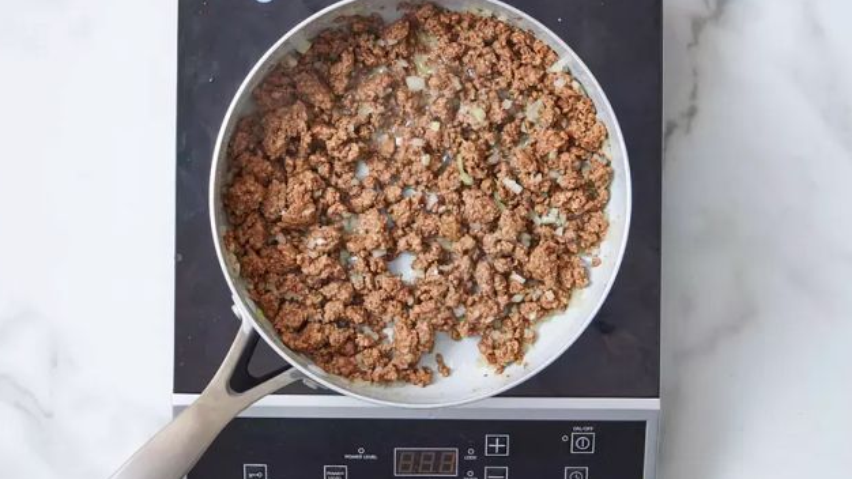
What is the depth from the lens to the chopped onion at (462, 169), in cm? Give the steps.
Edges: (457, 154), (471, 186)
Real size across the line of sight ~ 3.0 cm
Size in the image = sqrt((471 - 457)**2 + (186 - 154)**2) = 35 px
Focal length ~ 1080 px
Distance from the camera = focal length * real size / size in the image = 1080 * 3.0 / 35 = 92.6 cm
